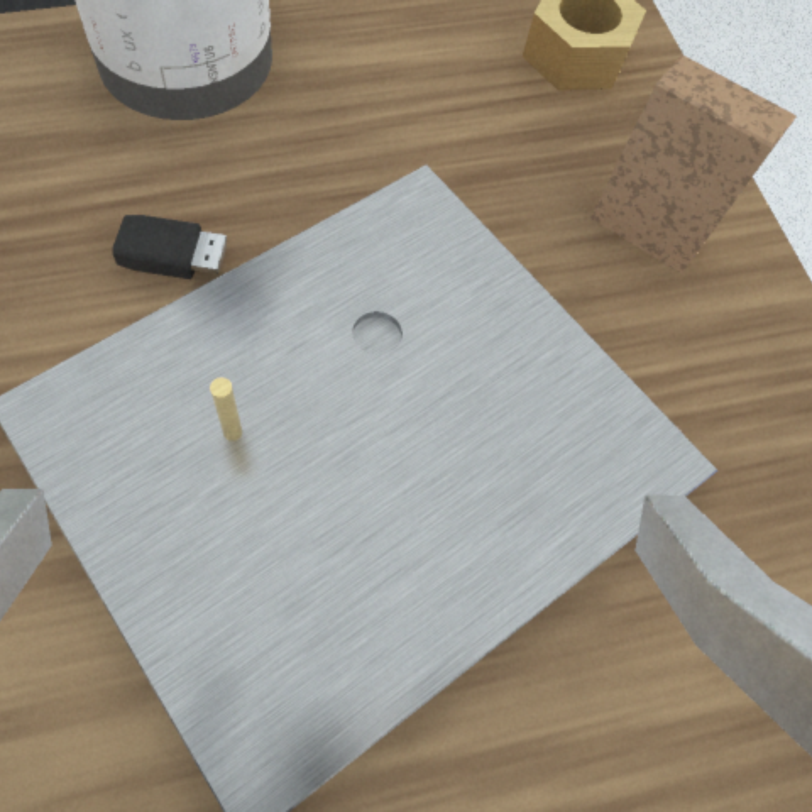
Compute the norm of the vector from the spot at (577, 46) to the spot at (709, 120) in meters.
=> 0.087
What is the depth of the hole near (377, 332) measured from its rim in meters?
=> 0.003
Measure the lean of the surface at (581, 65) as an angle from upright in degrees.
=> 0
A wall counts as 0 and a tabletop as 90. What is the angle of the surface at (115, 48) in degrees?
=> 0
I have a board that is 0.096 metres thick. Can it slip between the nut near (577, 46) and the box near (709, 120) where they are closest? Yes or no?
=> no
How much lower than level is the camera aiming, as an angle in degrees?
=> 64
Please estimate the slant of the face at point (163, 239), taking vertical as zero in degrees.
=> 90
